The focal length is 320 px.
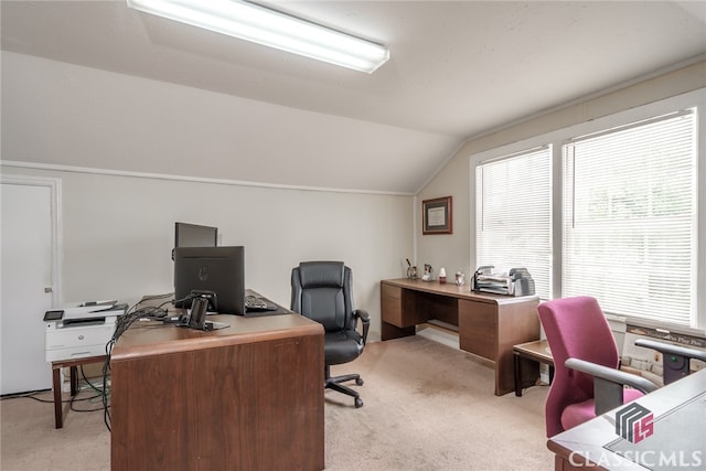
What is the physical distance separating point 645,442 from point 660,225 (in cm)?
203

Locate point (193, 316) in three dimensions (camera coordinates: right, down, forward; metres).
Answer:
(-0.81, 0.41, 1.63)

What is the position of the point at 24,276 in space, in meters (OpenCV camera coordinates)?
(-2.77, 0.34, 2.71)

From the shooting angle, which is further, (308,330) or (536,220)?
(536,220)

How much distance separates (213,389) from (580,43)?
271cm

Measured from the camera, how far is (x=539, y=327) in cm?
290

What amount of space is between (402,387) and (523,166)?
7.82ft

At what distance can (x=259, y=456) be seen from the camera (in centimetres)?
155

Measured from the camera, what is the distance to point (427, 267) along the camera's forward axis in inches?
163

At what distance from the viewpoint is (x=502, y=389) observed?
2670 mm

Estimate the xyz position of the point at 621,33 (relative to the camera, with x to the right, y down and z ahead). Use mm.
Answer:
(1496, -1124, 1789)

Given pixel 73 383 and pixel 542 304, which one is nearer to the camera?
pixel 542 304

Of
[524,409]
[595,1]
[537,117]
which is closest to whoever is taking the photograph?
[595,1]

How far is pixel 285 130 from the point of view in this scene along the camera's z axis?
9.87 ft

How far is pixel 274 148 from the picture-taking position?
10.4 feet

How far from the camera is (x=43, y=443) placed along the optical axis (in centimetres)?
207

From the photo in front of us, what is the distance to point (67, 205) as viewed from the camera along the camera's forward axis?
279 centimetres

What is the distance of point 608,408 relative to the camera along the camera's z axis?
4.29ft

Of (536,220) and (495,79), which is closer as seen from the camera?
(495,79)

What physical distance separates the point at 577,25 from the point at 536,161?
1465 mm

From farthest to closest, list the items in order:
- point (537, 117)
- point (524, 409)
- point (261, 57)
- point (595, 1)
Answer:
point (537, 117)
point (524, 409)
point (261, 57)
point (595, 1)

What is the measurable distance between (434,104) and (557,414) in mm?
2336

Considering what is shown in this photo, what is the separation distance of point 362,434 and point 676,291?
2297mm
